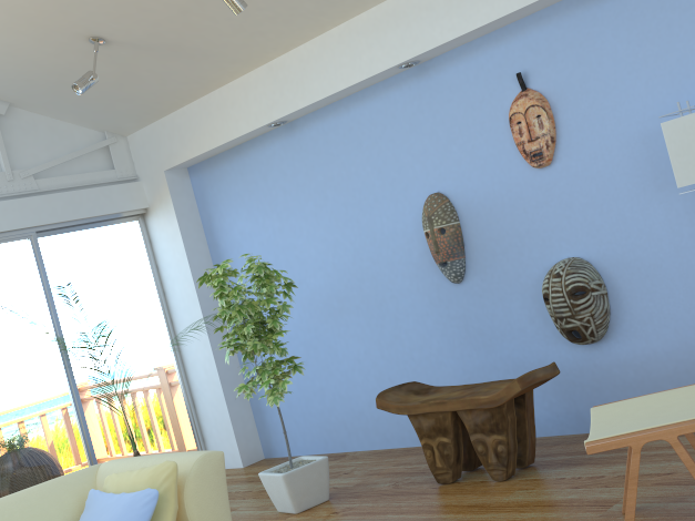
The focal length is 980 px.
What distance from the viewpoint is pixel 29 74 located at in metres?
6.43

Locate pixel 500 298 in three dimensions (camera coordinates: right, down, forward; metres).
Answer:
(0.85, 0.21, 5.45)

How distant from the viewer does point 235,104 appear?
21.2 feet

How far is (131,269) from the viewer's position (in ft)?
24.0

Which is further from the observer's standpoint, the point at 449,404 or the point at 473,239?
the point at 473,239

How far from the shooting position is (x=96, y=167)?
23.9ft

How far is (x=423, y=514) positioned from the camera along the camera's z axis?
178 inches

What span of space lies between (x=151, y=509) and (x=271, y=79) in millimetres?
3268

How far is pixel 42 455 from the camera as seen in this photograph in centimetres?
659

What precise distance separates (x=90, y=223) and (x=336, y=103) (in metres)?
2.17

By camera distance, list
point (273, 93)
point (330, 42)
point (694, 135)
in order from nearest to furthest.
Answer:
1. point (694, 135)
2. point (330, 42)
3. point (273, 93)

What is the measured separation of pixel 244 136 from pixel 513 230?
2120 millimetres

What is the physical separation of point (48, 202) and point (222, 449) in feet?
7.02

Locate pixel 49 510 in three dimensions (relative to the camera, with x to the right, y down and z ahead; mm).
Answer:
(-1179, 993, 4027)

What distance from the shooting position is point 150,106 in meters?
6.87

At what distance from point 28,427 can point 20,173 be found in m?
1.69

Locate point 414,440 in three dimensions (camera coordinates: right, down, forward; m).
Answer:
(0.42, 1.12, 6.14)

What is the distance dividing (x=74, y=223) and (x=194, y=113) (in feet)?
3.78

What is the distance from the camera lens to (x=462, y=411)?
4.80 meters

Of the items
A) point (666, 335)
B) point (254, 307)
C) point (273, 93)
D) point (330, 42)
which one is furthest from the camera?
point (273, 93)

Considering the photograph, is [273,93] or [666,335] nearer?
[666,335]

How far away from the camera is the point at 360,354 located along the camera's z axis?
634 centimetres

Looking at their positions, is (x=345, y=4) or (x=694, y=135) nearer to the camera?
(x=694, y=135)
